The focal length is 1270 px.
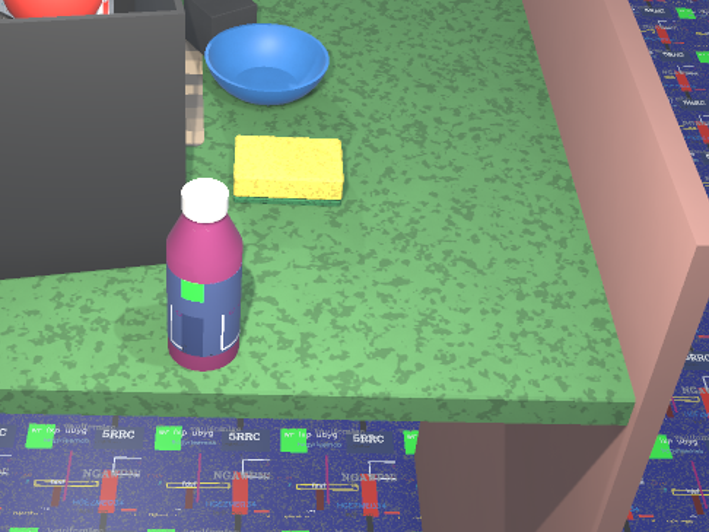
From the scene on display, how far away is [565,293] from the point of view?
99.0 cm

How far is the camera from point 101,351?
0.903m

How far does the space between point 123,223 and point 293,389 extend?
0.181m

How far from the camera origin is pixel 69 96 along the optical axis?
33.59 inches

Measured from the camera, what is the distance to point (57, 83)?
84.4cm

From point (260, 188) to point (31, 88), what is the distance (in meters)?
0.238

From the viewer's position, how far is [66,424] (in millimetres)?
1985

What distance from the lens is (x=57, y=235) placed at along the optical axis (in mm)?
931

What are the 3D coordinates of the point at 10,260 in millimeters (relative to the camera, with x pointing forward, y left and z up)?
(936, 253, 4)

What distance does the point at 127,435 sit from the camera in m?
1.980

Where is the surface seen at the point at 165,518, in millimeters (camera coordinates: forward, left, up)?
(1872, 277, -370)

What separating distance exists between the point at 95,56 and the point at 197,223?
0.132 m

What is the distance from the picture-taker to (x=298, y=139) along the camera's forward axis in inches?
41.81

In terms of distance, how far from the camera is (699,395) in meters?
2.148

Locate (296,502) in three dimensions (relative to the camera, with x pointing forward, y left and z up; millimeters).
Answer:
(1913, 86, -354)
